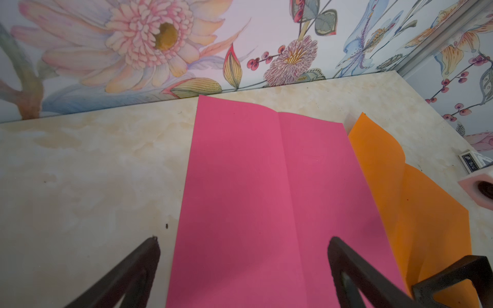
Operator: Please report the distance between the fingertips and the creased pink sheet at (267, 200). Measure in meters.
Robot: approx 0.075 m
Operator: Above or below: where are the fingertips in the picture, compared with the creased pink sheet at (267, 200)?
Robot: Below.
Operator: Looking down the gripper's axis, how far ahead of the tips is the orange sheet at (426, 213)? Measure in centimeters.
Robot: About 10.6 cm.
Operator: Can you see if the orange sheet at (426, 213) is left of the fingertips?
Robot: no
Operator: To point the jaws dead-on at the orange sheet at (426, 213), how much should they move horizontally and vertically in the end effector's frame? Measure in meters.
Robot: 0.243 m to the right / 0.086 m down.
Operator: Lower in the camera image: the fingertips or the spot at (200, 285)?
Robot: The spot at (200, 285).
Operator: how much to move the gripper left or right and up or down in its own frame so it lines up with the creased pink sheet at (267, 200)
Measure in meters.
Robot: 0.022 m to the right / 0.028 m down.
